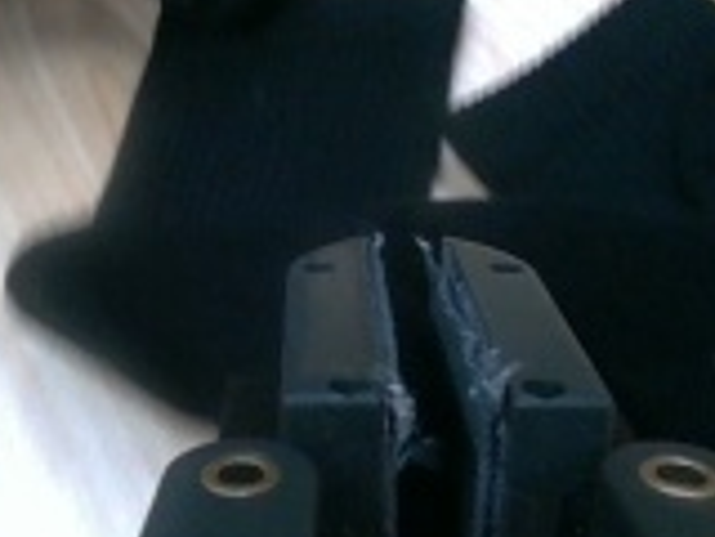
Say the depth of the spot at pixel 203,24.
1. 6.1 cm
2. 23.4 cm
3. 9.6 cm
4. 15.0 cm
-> 2. 23.4 cm
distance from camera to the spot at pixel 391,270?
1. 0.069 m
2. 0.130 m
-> 2. 0.130 m
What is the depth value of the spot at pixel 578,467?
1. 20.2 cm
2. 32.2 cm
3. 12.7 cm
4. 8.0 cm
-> 4. 8.0 cm
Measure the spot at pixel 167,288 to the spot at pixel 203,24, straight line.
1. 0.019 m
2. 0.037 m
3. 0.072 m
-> 3. 0.072 m
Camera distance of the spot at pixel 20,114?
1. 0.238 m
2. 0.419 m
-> 1. 0.238 m
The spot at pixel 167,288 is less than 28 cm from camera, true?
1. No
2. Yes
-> 2. Yes
